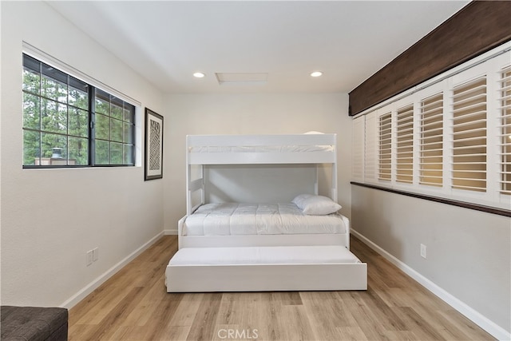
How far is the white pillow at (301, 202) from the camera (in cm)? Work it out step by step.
Opposite edges: (308, 193), (298, 207)
Real span ≈ 23.1 cm
Span in pixels = √((308 - 298)² + (207 - 193)²) = 17 px
Focal length ≈ 240 px
Depth = focal length × real span / span in pixels = 240 × 23.1 / 17 = 326.1 cm
